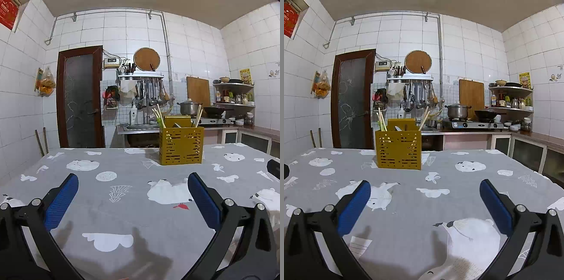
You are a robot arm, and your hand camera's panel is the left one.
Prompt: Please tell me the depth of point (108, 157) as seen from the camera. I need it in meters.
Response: Around 0.52 m.

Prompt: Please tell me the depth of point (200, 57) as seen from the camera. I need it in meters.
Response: Around 1.70 m.

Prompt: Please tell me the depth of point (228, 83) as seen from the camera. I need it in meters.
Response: Around 1.56 m.

